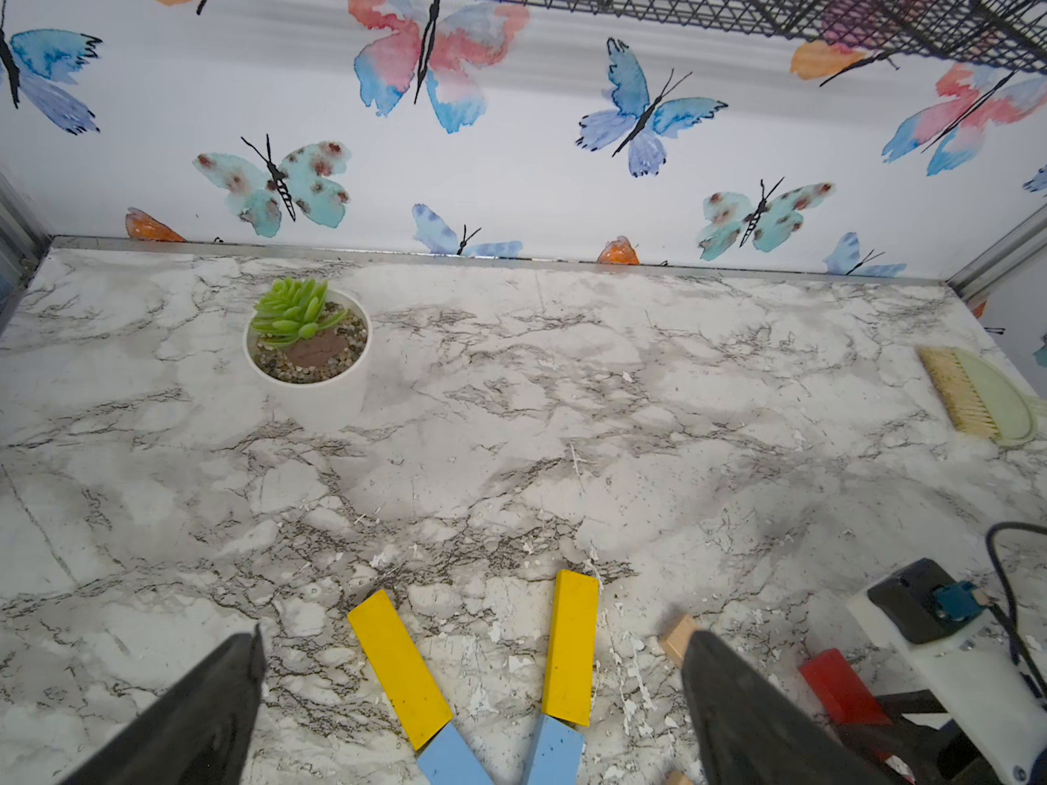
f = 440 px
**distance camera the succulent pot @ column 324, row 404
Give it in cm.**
Roughly 33.7 centimeters.

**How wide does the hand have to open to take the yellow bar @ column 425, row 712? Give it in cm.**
3.1 centimeters, roughly.

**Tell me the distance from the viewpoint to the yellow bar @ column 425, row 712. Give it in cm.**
It's about 28.4 centimeters away.

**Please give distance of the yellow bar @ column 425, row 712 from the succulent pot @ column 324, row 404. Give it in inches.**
It comes to 8.3 inches.

